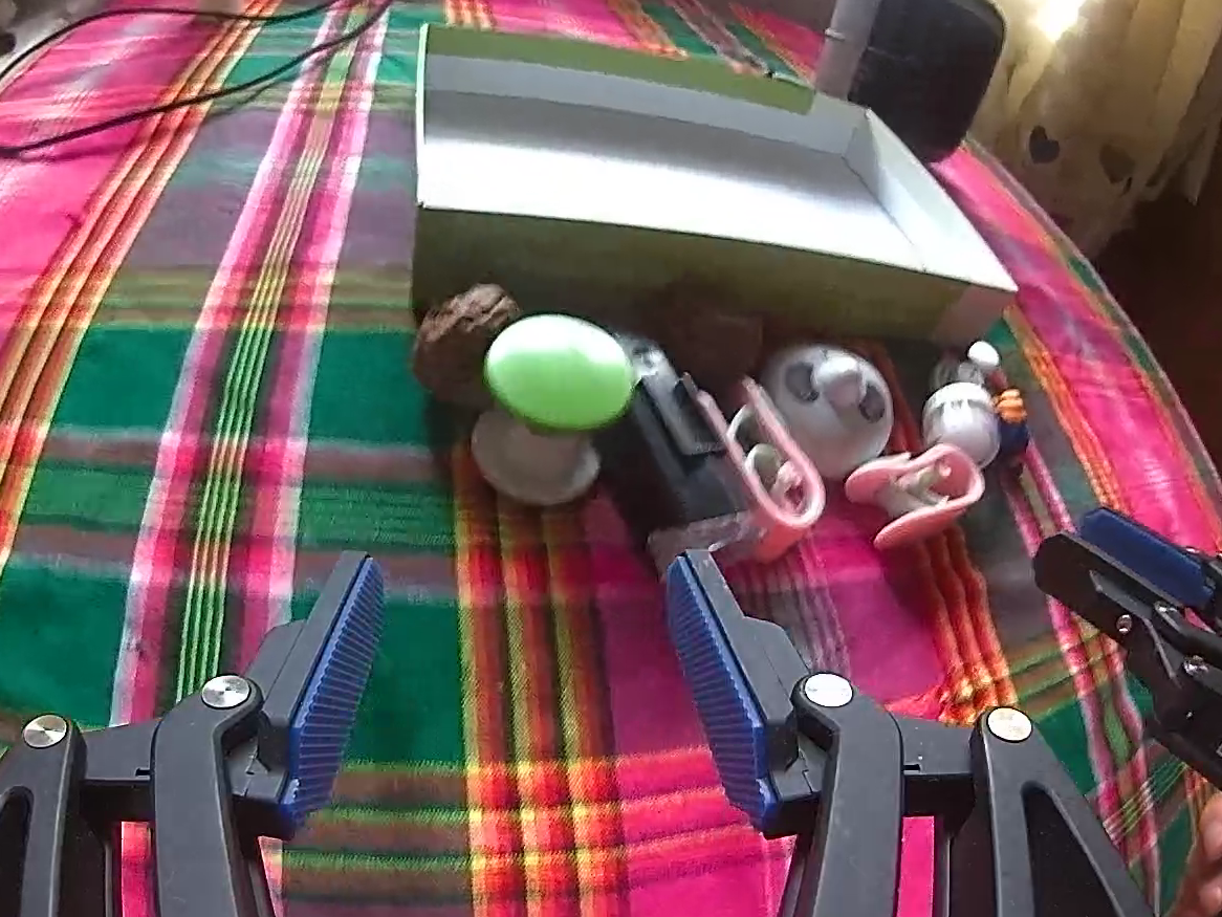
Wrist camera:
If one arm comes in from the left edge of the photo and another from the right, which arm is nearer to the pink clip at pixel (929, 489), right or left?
right
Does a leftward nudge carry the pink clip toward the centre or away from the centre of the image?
toward the centre
